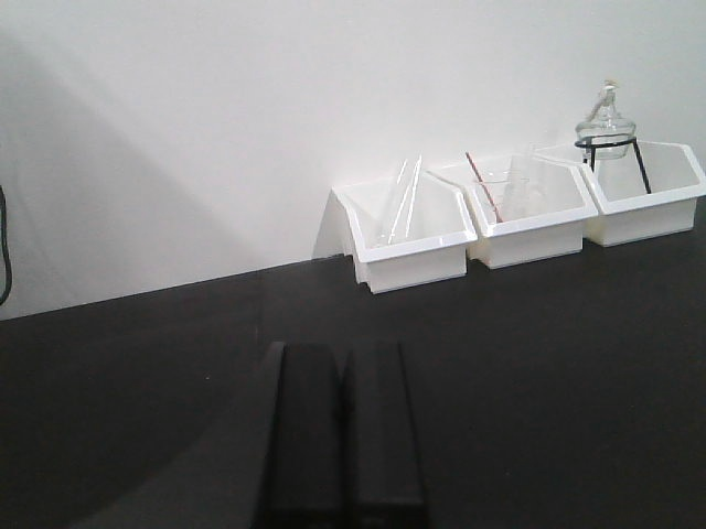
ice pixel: Not in this picture.
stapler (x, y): Not in the image.
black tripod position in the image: (641, 168)
